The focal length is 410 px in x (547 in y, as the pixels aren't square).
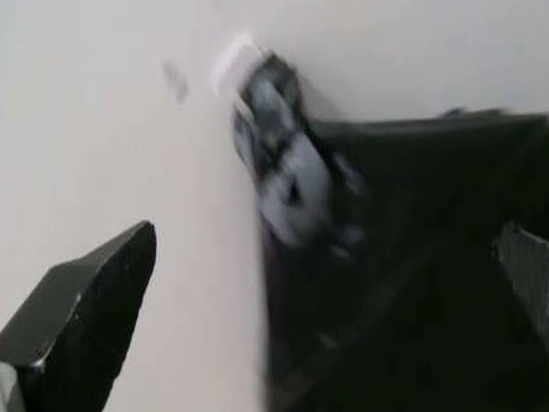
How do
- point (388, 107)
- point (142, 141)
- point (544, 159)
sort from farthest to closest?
point (142, 141), point (388, 107), point (544, 159)

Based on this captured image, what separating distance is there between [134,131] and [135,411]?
0.303m

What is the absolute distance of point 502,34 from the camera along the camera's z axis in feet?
1.022

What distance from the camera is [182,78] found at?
416mm

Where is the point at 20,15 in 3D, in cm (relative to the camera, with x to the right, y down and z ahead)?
(-28.8, -16.1, 46.3)

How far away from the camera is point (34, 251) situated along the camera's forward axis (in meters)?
0.553

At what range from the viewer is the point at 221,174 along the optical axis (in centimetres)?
42.7

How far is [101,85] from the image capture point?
0.451 m

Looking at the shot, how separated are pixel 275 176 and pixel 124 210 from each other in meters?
0.238

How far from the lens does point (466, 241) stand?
305mm

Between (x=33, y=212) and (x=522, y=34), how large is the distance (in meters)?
0.569

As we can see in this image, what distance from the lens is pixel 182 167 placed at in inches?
17.36

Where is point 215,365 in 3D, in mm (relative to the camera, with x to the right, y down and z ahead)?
(-73, 147, 492)

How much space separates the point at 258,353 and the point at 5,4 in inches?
16.42

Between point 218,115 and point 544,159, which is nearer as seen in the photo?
point 544,159

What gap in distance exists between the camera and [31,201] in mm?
531

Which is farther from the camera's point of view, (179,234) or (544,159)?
(179,234)

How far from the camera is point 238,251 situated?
442mm

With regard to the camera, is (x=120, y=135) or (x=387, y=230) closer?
(x=387, y=230)

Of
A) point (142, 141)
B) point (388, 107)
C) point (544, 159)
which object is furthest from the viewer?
point (142, 141)

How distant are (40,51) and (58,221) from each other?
15.8 cm

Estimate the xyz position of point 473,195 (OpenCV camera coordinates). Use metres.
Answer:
(0.149, -0.006, 0.296)

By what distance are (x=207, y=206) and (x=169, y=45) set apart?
13.0cm
